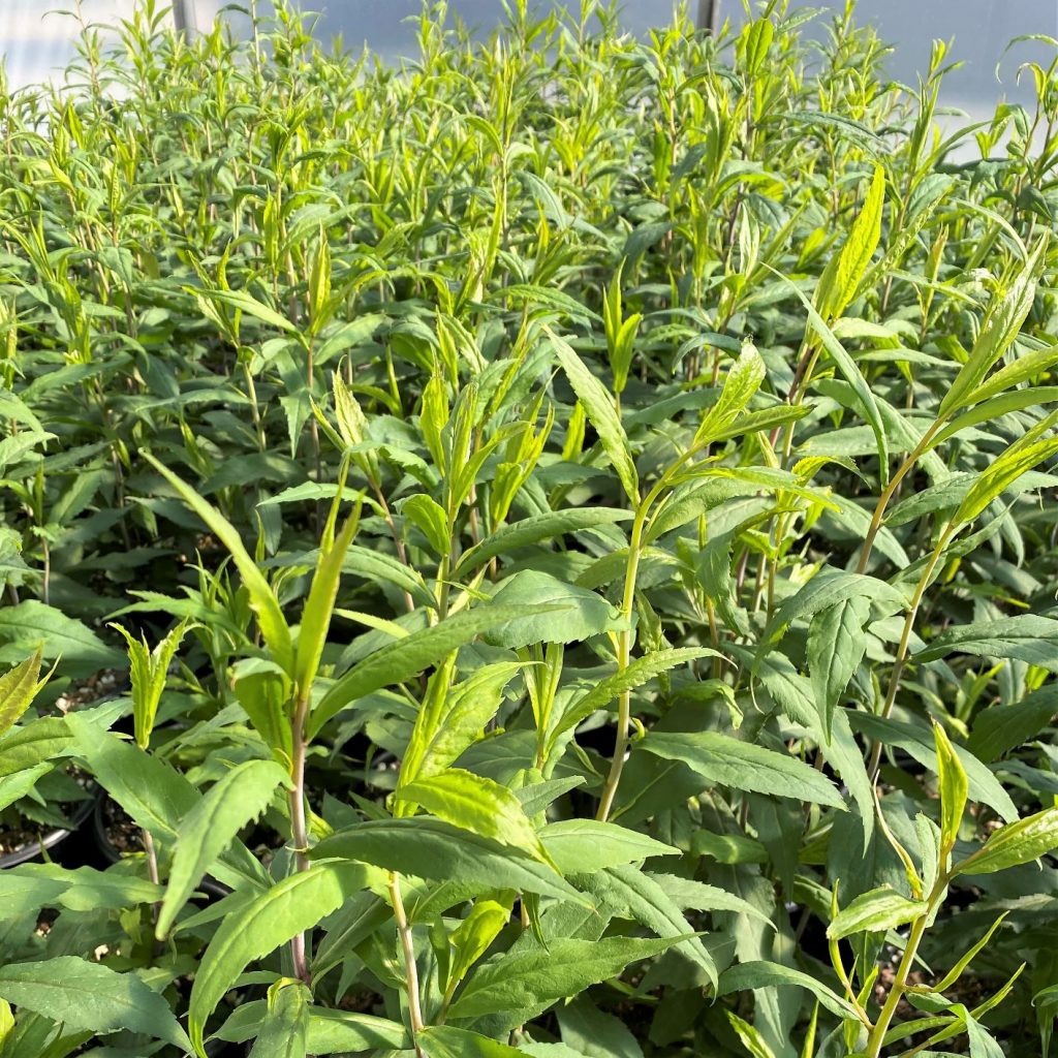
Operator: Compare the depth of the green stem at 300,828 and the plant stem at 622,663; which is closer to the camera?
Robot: The green stem
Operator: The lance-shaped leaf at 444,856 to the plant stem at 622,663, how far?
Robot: 18.2 centimetres
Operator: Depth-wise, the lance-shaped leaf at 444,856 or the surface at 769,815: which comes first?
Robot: The lance-shaped leaf at 444,856
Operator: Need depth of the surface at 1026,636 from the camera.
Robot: 65.8 centimetres
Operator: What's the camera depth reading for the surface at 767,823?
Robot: 72.5 centimetres
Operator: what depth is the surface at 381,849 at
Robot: 46.0 centimetres
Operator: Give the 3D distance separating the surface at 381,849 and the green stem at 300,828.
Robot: 3.8 centimetres
